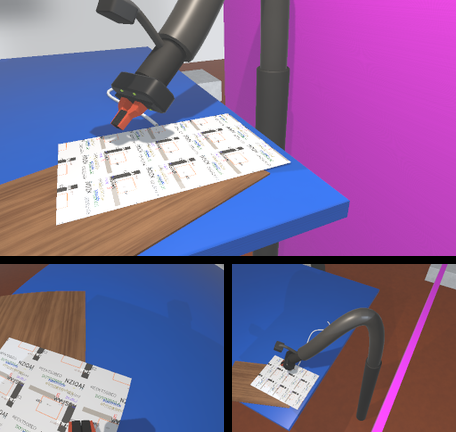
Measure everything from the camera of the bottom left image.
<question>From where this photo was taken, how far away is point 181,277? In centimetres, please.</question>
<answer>Around 52.0 centimetres.</answer>
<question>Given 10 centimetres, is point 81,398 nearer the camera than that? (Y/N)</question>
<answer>N</answer>
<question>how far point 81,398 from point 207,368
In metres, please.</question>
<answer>0.247 metres</answer>
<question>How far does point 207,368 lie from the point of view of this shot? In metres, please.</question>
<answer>0.262 metres or so.</answer>
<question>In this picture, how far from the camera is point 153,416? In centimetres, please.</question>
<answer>It's about 18.7 centimetres away.</answer>
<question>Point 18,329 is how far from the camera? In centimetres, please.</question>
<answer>Its depth is about 22.6 centimetres.</answer>
